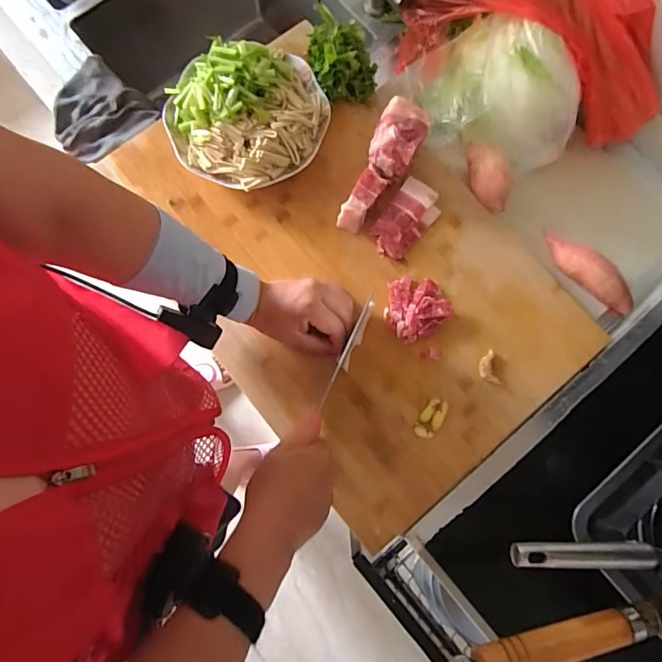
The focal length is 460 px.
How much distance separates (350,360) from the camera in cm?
54.3

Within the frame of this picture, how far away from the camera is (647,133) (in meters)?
0.604

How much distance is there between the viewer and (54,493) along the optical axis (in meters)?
0.271

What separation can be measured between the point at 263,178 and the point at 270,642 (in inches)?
47.89

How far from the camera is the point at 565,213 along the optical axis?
627 mm

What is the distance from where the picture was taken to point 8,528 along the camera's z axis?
0.230 meters

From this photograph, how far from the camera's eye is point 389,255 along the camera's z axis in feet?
1.878

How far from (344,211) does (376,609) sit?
1.106 meters

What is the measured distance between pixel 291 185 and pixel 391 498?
40.5 cm

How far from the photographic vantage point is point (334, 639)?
1226 millimetres

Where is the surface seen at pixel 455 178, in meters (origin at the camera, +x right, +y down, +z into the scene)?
(0.163, -0.200, 0.597)

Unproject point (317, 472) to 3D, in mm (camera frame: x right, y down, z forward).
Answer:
(-13, 128, 413)

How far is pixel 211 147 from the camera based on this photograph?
55.9cm

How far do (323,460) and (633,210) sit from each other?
0.529 meters

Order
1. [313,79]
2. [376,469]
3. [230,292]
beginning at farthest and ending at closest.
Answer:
[313,79] → [376,469] → [230,292]

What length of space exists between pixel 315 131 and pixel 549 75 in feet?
0.918

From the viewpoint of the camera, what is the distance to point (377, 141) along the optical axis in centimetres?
55.4

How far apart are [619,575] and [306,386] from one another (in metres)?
0.413

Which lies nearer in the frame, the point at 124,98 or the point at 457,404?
the point at 457,404

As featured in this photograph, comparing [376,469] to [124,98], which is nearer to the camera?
[376,469]

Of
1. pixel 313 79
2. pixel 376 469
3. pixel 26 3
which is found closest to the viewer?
pixel 376 469

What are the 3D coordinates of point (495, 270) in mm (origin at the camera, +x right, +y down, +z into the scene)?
(205, -75, 569)
